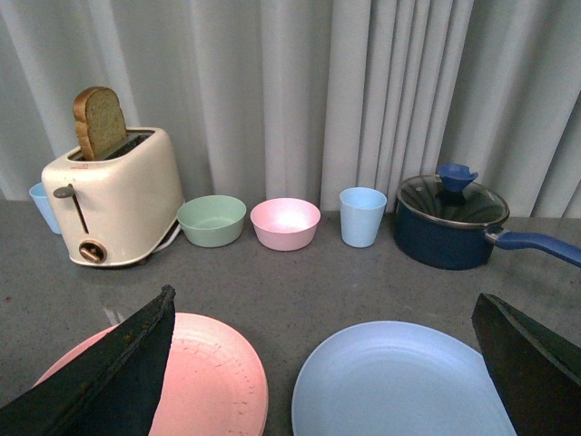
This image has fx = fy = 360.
(1) Are the camera and the spot at pixel <92, 302> separated by more than 700 mm?
Solution: No
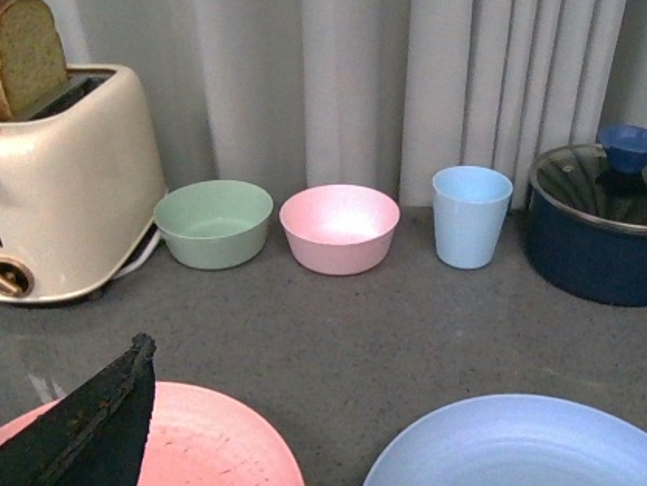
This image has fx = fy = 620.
(2) Are the camera and the spot at pixel <81, 455> separated by more than 100 mm?
Solution: No
